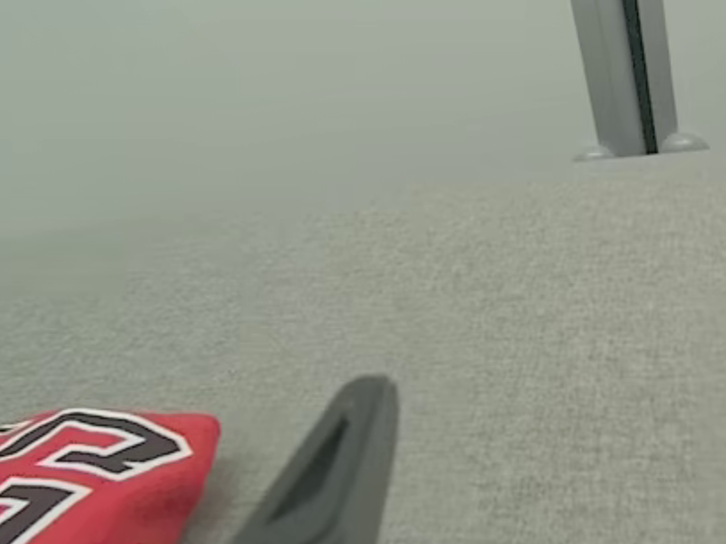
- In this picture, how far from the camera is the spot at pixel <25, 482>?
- 22.5 cm
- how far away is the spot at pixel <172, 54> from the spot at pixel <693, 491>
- 67.1 cm
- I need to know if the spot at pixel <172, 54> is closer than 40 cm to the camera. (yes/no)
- no
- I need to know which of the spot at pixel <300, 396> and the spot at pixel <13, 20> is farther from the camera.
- the spot at pixel <13, 20>
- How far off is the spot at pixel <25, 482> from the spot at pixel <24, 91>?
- 70.4 cm
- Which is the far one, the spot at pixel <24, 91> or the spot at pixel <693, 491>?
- the spot at pixel <24, 91>
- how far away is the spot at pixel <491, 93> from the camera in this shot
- 69.4 cm
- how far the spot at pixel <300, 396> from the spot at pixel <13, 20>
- 65.3 cm
